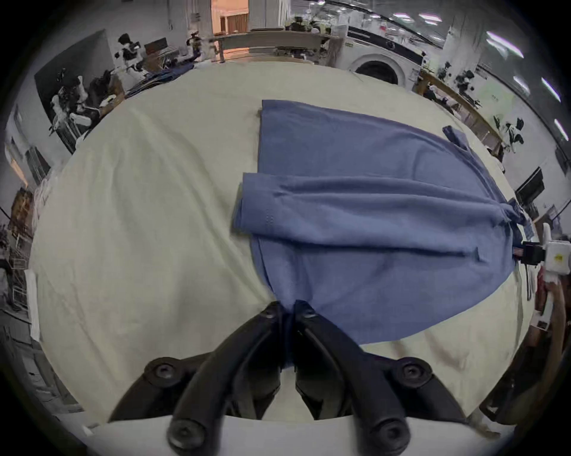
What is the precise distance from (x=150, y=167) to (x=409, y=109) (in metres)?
0.618

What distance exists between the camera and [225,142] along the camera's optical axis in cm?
18.1

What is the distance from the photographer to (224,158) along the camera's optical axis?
0.169m

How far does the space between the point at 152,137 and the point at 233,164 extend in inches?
7.09

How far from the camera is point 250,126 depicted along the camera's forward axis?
7.81 inches

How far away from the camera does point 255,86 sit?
279 millimetres

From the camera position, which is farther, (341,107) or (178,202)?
(341,107)

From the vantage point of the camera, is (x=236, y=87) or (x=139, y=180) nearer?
(x=139, y=180)

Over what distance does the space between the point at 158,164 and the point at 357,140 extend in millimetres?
253

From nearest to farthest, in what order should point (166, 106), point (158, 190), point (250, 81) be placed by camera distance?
1. point (158, 190)
2. point (166, 106)
3. point (250, 81)

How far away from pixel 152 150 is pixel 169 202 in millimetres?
112

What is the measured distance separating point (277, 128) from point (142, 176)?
0.181m

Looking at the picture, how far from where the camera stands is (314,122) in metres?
0.187

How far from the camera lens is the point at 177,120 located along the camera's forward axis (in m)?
0.211

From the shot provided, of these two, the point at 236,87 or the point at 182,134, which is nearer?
the point at 182,134

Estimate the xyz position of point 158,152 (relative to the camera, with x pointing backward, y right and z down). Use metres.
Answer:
(-0.174, -0.173, -0.104)

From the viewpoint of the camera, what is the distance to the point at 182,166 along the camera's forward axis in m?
0.163

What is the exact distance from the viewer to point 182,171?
160mm

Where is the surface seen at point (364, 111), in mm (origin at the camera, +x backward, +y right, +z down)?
(-253, 151, -226)

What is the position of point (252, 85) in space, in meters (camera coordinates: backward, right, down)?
(-0.282, -0.074, -0.315)

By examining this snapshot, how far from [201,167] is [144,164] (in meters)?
0.099

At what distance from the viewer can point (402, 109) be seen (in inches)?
12.26

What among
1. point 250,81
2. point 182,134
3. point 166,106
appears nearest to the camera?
point 182,134
